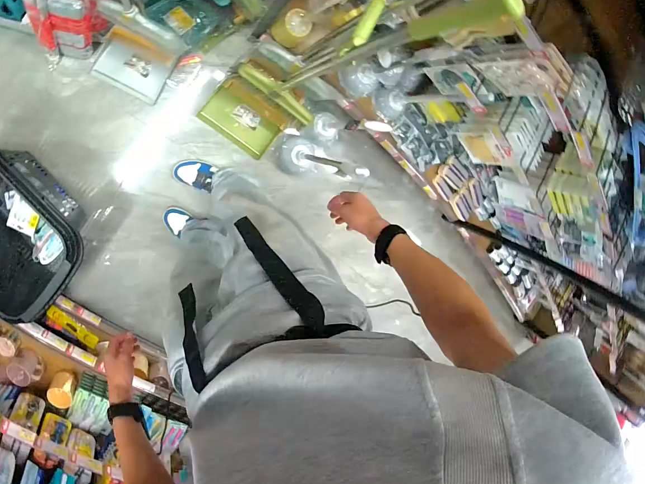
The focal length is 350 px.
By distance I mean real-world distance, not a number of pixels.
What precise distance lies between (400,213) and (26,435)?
5.378 ft

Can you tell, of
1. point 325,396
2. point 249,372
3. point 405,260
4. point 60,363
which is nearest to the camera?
point 325,396

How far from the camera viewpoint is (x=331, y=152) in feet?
4.358

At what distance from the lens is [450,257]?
1.894m

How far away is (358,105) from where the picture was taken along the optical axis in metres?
1.194

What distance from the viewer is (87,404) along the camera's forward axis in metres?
0.804

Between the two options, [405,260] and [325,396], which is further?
[405,260]

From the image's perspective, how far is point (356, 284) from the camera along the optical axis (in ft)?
4.973

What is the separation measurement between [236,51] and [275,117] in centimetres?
29.4

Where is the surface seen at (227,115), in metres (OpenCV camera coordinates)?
(-0.324, -0.455, 1.146)

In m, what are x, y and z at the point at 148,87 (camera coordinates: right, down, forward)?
(-0.569, -0.544, 0.995)

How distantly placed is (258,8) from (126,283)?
1127 mm

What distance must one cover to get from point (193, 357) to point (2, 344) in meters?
0.834

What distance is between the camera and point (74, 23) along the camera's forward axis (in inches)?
25.28

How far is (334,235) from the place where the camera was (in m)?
1.469

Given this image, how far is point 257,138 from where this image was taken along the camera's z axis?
1.225 m

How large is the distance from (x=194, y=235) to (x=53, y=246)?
1.726 ft

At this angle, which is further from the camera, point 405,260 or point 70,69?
point 70,69

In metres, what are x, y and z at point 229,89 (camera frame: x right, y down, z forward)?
(-0.303, -0.535, 1.093)

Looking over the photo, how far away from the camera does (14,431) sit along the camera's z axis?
48.5 cm

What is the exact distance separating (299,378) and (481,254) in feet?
5.925

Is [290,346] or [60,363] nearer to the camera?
[290,346]

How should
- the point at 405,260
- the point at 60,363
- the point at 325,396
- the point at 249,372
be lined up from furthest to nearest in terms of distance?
the point at 60,363
the point at 405,260
the point at 249,372
the point at 325,396
